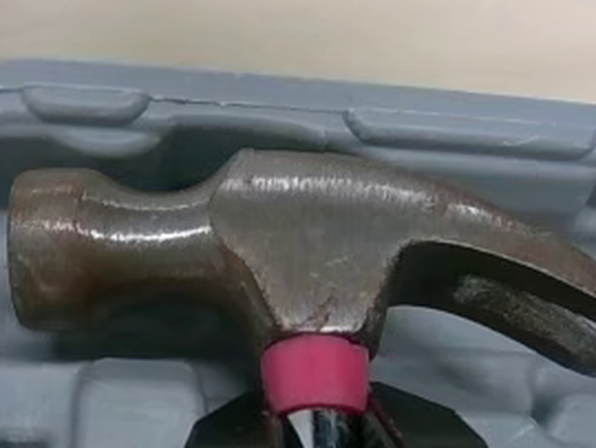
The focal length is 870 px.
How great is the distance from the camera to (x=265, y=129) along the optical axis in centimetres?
11.7

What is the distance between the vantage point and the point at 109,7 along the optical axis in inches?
5.67

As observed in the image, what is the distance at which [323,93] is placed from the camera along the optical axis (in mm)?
118

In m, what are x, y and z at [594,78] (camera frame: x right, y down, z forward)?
(0.047, -0.023, 0.145)

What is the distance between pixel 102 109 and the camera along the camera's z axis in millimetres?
113

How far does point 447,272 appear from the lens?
0.104 metres

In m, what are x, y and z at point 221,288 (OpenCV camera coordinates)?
(-0.009, 0.007, 0.100)

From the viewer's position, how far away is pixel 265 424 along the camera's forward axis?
8.8cm

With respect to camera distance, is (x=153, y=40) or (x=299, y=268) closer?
(x=299, y=268)

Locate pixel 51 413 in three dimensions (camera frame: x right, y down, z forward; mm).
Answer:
(-31, 24, 108)

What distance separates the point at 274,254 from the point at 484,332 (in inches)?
1.47

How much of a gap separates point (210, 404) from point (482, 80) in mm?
69

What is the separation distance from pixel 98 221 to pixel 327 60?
56 millimetres

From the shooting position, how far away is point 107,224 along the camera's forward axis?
0.101 m

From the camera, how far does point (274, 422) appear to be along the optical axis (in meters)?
0.089

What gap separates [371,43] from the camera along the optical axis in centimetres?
14.4

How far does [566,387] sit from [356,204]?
0.135 feet

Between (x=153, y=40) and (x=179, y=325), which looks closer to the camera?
(x=179, y=325)

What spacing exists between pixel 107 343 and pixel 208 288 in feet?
0.067

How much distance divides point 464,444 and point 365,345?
0.020 metres
